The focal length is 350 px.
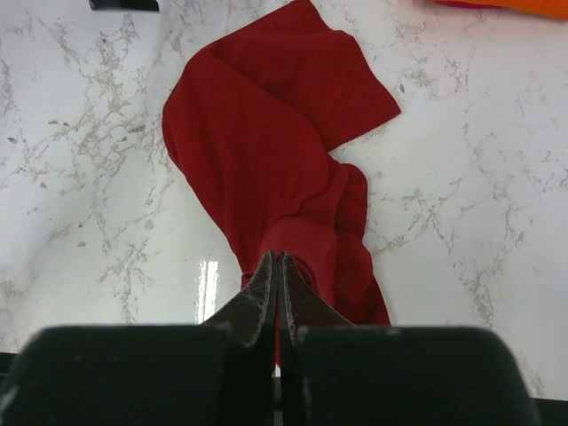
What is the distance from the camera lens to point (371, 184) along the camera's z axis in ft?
1.385

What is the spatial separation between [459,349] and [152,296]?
0.438 m

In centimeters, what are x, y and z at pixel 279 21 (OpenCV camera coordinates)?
(-0.4, -25.4, 45.6)

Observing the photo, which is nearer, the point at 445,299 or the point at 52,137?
the point at 445,299

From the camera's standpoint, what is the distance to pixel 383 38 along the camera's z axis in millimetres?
458

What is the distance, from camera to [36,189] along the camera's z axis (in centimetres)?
46.7

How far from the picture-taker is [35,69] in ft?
1.654

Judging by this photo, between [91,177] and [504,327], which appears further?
[91,177]

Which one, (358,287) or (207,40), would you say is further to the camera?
(207,40)

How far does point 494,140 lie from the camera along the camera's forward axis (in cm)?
41.7

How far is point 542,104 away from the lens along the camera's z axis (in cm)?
42.0

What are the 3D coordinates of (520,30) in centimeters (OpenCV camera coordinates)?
(30.6, -23.5, 44.1)

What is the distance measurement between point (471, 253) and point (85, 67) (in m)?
0.573

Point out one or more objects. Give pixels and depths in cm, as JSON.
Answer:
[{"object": "dark red t-shirt", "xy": [266, 133], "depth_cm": 43.3}]

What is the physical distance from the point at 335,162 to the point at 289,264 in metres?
0.306

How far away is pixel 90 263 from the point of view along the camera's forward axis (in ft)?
1.442

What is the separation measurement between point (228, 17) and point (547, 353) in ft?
1.880

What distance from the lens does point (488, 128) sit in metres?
0.421
